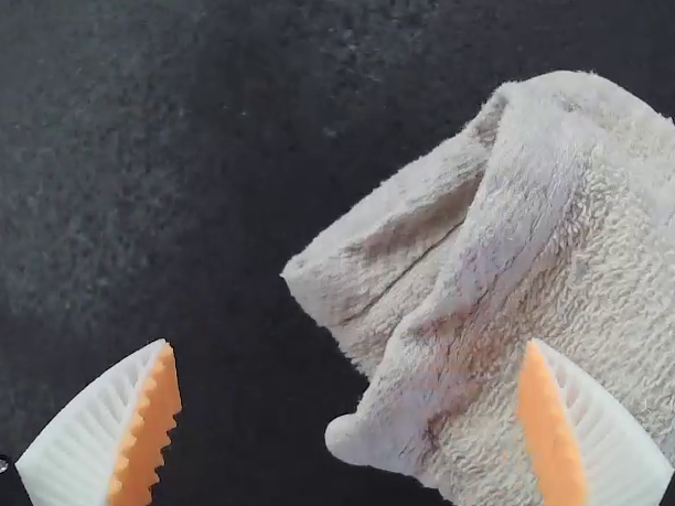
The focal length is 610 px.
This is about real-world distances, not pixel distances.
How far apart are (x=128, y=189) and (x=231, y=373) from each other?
84 millimetres

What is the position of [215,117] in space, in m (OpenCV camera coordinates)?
(-0.045, -0.050, 0.215)

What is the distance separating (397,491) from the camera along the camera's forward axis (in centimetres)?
16.9

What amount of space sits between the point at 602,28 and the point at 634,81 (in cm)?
2.2

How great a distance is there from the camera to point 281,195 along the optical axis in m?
0.199

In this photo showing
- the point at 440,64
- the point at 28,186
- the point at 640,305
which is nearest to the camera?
the point at 640,305

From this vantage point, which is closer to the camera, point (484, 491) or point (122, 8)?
point (484, 491)

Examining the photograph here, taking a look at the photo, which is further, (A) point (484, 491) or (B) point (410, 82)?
(B) point (410, 82)

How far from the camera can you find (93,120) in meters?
0.237

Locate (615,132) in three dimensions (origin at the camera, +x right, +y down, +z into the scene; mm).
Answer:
(75, -33, 145)

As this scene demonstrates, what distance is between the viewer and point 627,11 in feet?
0.560

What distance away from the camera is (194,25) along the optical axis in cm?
22.8

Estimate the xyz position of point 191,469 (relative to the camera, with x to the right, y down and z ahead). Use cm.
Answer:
(-5.0, 7.4, 19.3)

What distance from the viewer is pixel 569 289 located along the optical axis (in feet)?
0.435

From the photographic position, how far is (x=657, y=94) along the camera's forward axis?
16.3 centimetres

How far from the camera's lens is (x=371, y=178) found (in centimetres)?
19.0

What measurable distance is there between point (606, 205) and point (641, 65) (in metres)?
0.070

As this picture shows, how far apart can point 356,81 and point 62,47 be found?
0.160 m

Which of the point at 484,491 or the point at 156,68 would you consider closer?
the point at 484,491

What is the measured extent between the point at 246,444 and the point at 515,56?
0.506 ft

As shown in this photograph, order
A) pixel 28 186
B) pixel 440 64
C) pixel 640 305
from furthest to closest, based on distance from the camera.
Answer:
pixel 28 186 → pixel 440 64 → pixel 640 305

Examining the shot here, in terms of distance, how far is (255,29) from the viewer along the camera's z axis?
218mm

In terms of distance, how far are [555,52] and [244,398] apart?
152mm
